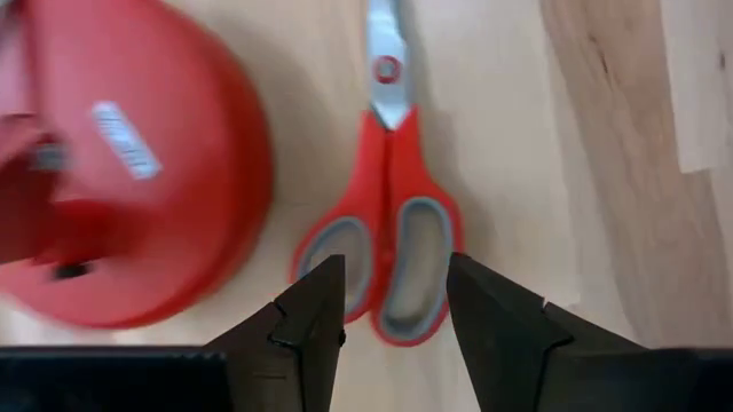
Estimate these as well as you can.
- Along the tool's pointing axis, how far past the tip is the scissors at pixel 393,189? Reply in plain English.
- The approach depth from the fingertips to the scissors at pixel 393,189 is about 0.050 m.
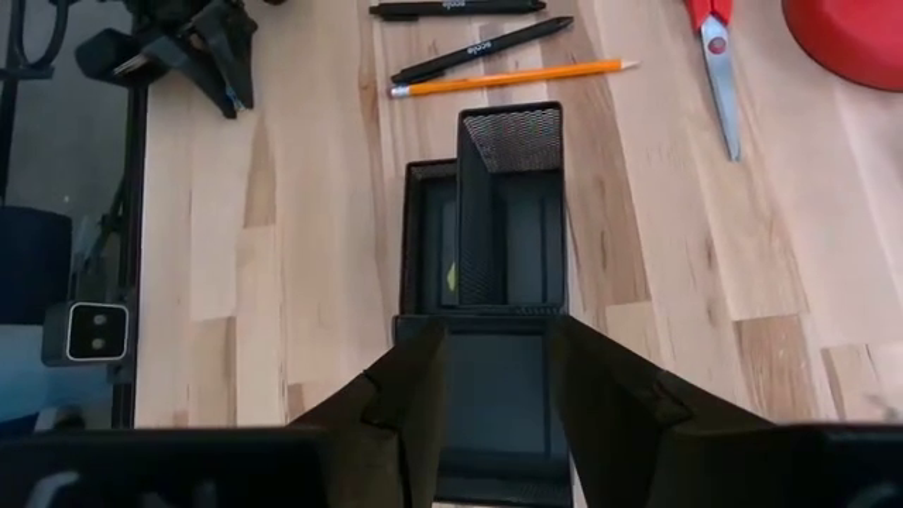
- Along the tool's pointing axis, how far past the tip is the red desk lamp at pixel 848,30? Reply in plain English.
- The approach depth from the fingertips to the red desk lamp at pixel 848,30 is about 0.212 m.
